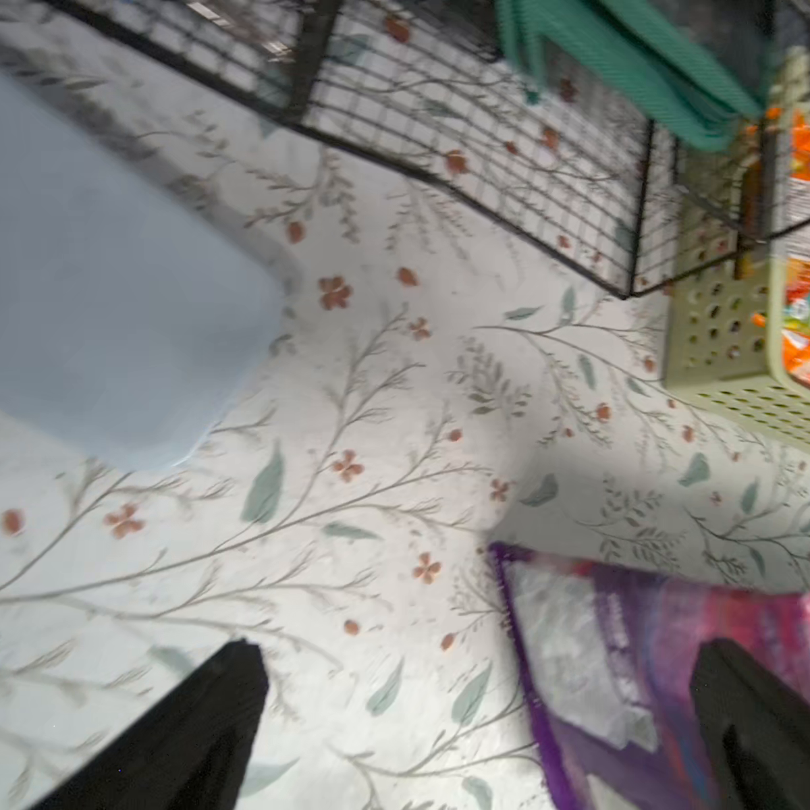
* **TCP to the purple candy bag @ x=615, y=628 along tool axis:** 5.8 cm
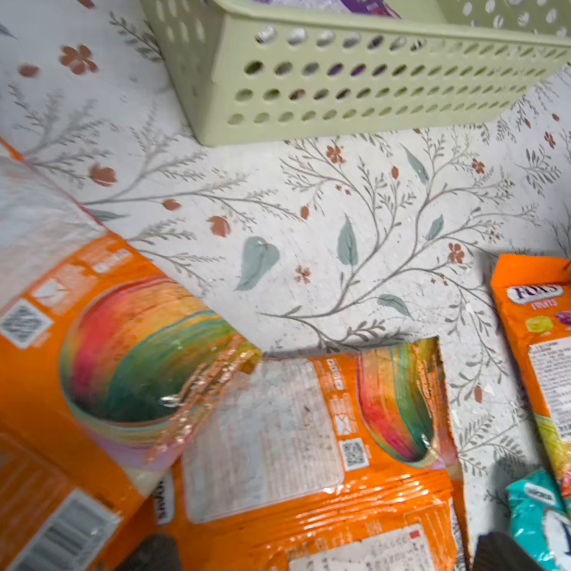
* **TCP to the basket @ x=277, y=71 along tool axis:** 14.7 cm
